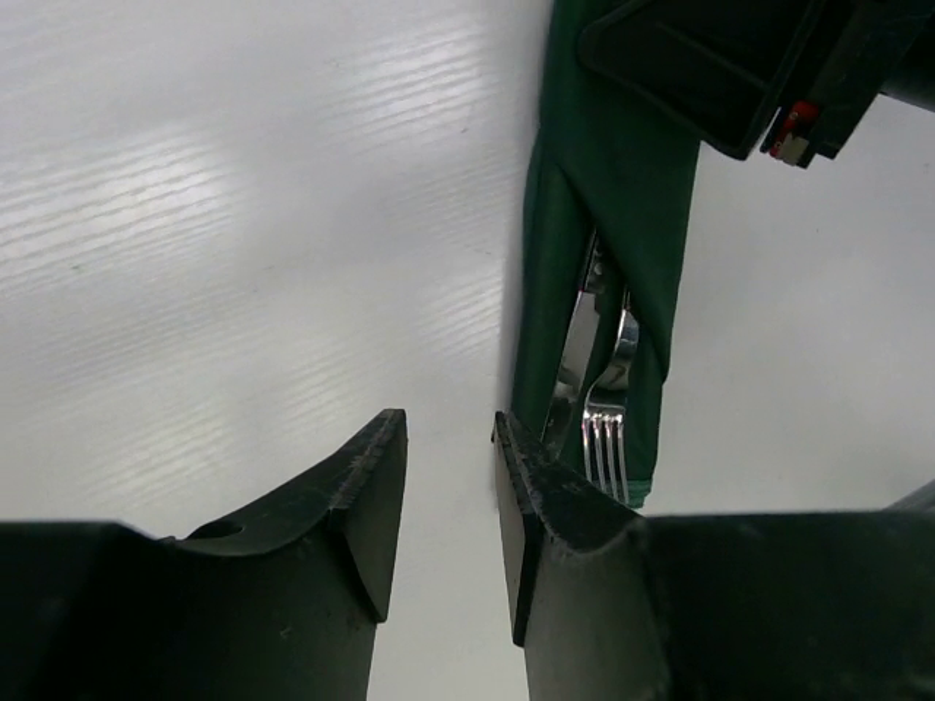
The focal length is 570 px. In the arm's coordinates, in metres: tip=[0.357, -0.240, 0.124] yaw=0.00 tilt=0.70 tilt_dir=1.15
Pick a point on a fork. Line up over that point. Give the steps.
Fork: pixel (605, 400)
Where the gripper would land: (376, 333)
Gap right in the picture ≈ 0.111 m
Gap up in the picture ≈ -0.040 m
Picture right, in the arm's axes = (cos(yaw), sin(yaw)) = (cos(0.00), sin(0.00)) = (1.000, 0.000)
Picture up, in the arm's axes = (-sin(yaw), cos(yaw)) = (0.000, 1.000)
Move = gap right × picture right + gap up × picture up = 0.111 × (1.000, 0.000) + (-0.040) × (0.000, 1.000) = (0.111, -0.040) m
Target = tip + move = (0.357, -0.240) + (0.111, -0.040) = (0.468, -0.280) m
Distance to move = √(0.111² + (-0.040)²) = 0.118 m
Lined up before the move (within 0.02 m)? 0.118 ≥ 0.02, so no
